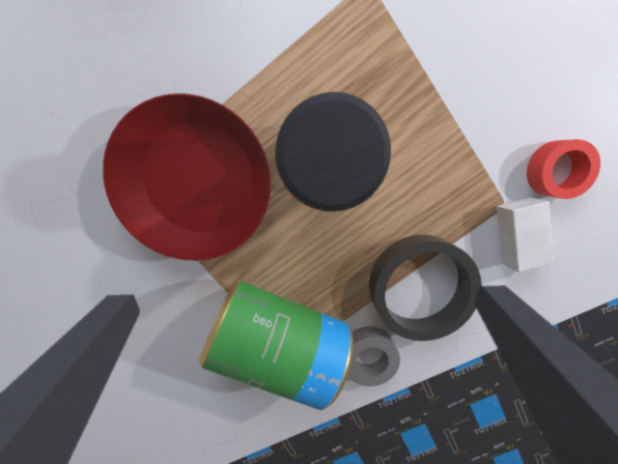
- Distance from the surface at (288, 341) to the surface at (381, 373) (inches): 4.7
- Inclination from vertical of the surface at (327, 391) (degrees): 90
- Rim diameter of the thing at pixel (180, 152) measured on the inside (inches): 4.9
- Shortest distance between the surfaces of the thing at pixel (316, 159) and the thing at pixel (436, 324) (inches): 3.1
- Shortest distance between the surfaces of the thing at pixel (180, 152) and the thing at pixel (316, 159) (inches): 0.5
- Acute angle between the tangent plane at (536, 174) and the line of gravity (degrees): 0
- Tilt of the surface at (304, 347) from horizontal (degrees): 38
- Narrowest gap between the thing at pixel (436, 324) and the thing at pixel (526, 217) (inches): 1.3
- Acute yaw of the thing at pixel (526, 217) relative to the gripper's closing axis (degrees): 77
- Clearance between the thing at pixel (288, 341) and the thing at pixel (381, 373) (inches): 0.5
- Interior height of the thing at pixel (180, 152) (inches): 1.0
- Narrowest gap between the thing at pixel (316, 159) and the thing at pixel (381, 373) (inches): 5.7
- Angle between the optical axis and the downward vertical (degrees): 14
